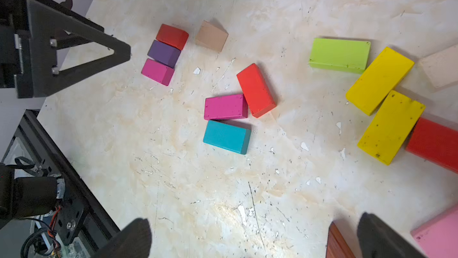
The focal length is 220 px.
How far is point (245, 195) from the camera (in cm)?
26.4
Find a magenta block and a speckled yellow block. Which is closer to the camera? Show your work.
Magenta block: pixel (225, 107), depth ≈ 28.8 cm
Speckled yellow block: pixel (397, 116), depth ≈ 20.1 cm
Compare the depths: 20.1 < 28.8
Closer: speckled yellow block
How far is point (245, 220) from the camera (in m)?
0.26
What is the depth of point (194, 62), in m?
0.35
